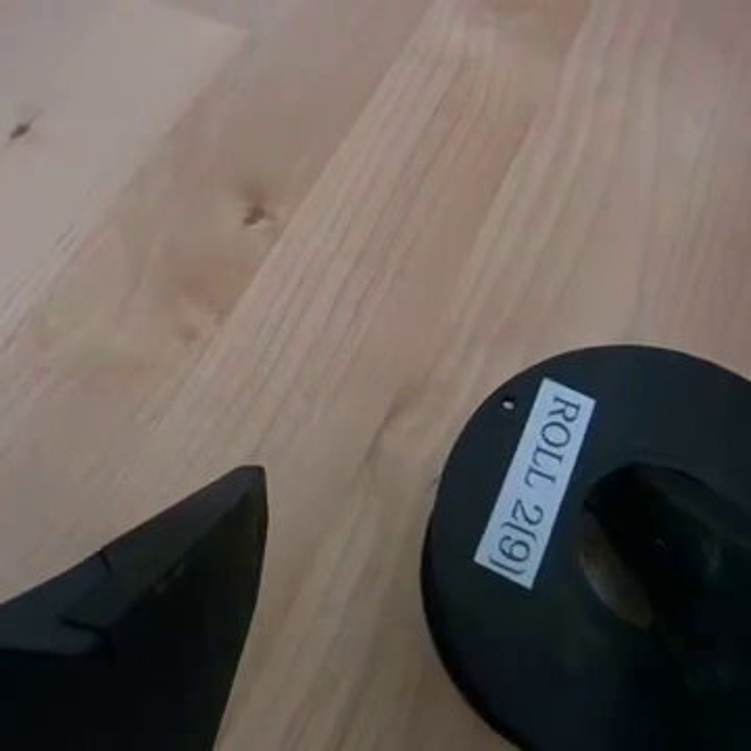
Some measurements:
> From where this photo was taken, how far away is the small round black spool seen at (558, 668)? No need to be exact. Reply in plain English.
Along the camera's viewing axis, the small round black spool seen at (558, 668) is 101 mm out.
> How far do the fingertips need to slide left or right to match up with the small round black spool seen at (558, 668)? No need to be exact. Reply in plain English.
With respect to the gripper tips, the lateral displacement of the small round black spool seen at (558, 668) is 15 mm to the right.
